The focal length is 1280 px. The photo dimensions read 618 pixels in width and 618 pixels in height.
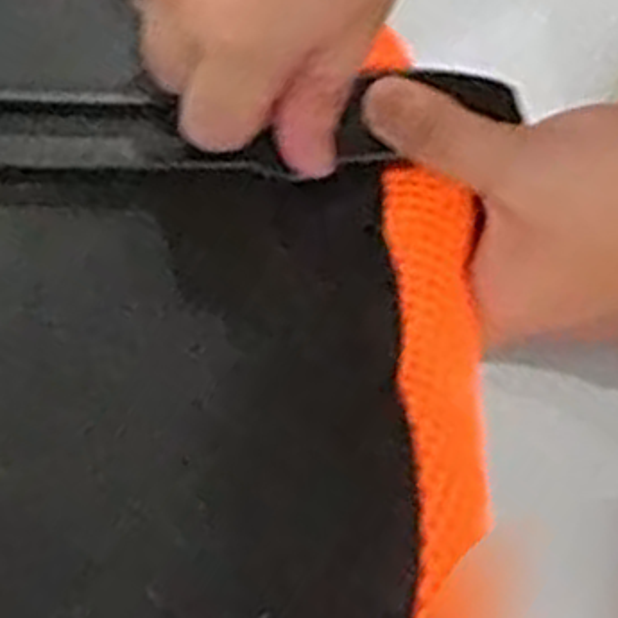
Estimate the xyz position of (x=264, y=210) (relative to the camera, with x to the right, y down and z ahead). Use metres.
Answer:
(-0.013, -0.029, 0.370)

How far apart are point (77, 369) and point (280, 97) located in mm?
100

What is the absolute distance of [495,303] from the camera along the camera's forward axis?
363mm

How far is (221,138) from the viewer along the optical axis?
339 millimetres

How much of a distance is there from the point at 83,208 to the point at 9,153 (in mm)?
29

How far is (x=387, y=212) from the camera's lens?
1.202ft

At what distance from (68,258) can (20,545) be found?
8.1 centimetres

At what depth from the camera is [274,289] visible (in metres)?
0.365

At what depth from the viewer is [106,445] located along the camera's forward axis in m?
0.358

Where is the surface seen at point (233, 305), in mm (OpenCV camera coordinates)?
(-22, -1, 365)

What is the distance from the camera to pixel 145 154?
0.374 meters

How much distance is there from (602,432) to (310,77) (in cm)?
57.9

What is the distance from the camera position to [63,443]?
35.9 centimetres

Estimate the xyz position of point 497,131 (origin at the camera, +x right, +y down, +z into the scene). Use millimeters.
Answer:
(51, -48, 345)

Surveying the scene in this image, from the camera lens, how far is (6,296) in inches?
14.63

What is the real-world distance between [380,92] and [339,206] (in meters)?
0.035

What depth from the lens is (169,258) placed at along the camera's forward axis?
1.216 ft
